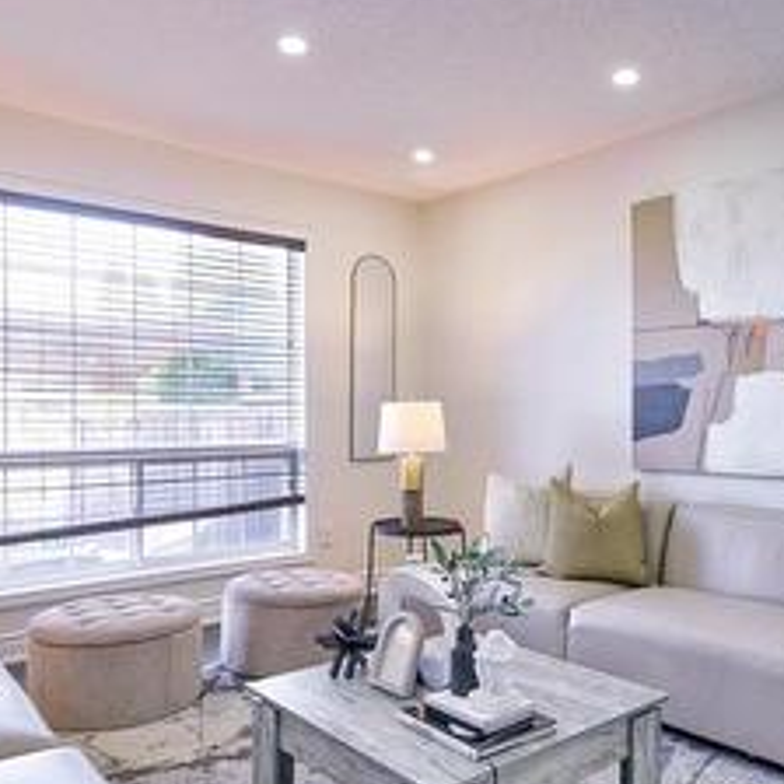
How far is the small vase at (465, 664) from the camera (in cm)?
209.0
